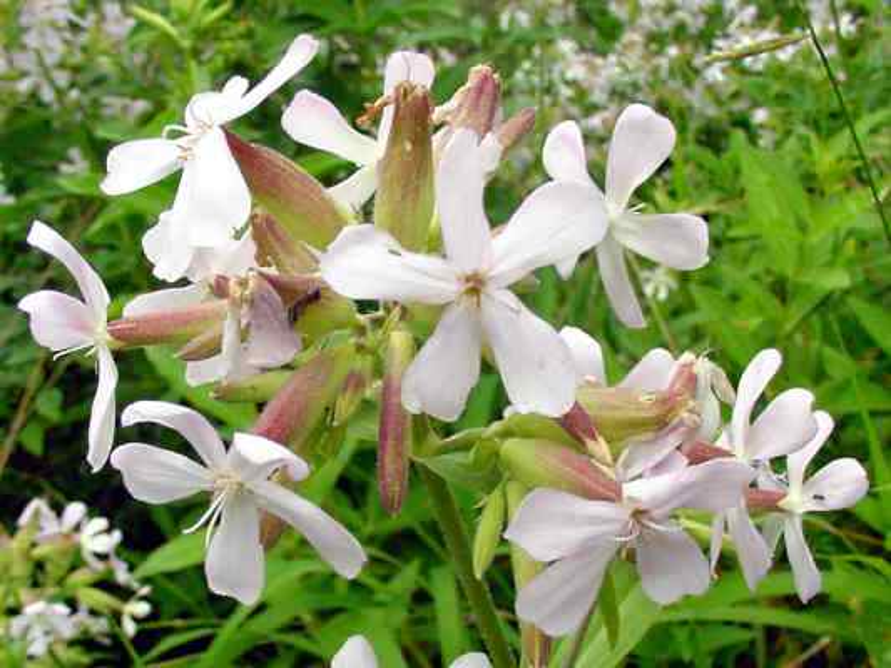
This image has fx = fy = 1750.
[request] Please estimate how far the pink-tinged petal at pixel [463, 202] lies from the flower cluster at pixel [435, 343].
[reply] approximately 1.4cm
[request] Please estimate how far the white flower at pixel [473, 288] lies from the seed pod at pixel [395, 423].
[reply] approximately 1.7cm
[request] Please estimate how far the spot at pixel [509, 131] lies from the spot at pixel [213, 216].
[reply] approximately 4.0cm
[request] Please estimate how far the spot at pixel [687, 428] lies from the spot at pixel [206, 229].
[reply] approximately 5.5cm
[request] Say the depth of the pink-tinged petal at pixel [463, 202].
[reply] approximately 17.3cm
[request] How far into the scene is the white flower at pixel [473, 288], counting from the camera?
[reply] approximately 17.6cm
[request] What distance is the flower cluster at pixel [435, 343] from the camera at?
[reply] approximately 17.3cm
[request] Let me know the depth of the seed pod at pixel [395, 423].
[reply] approximately 18.2cm
